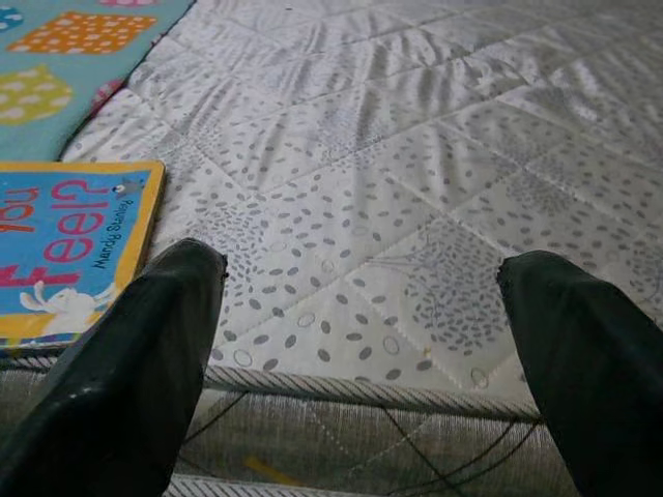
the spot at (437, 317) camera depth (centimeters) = 25
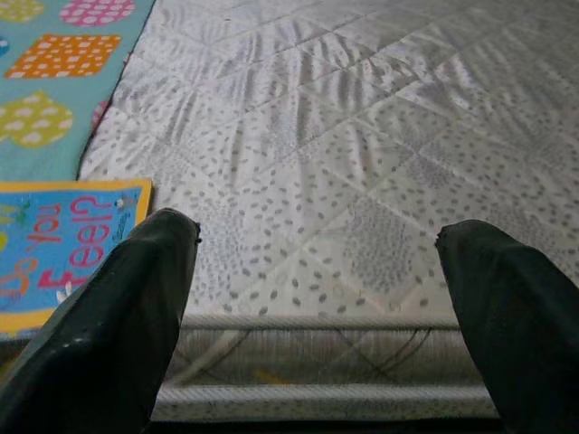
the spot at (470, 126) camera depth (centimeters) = 48
